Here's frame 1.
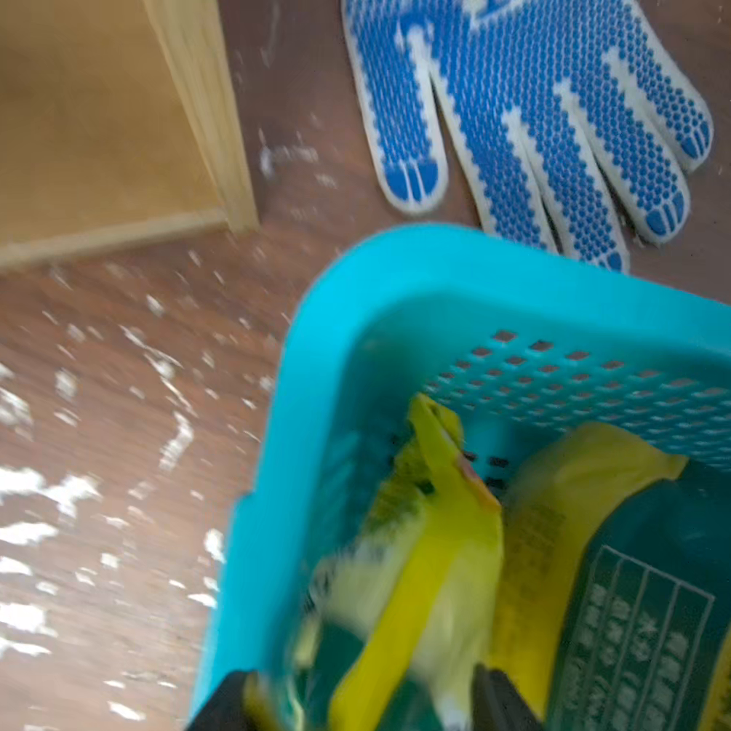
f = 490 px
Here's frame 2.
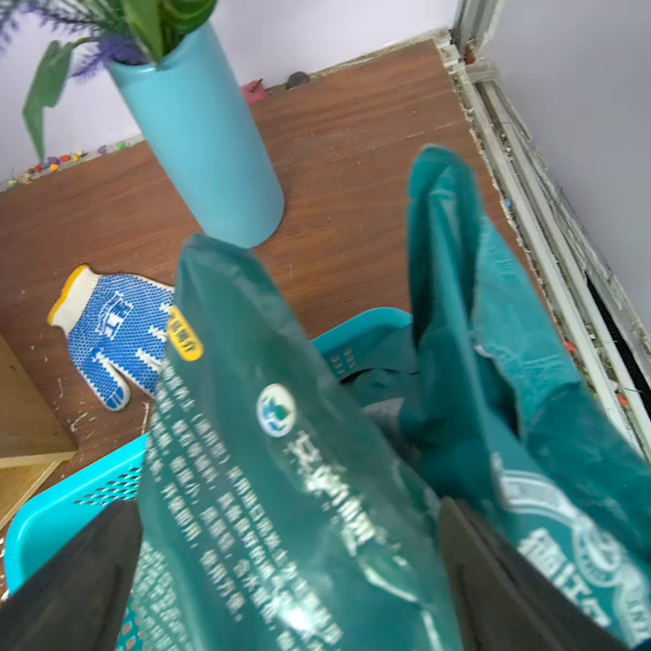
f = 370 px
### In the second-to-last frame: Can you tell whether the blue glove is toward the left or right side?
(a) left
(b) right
(b) right

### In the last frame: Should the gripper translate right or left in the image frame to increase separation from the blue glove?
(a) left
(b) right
(b) right

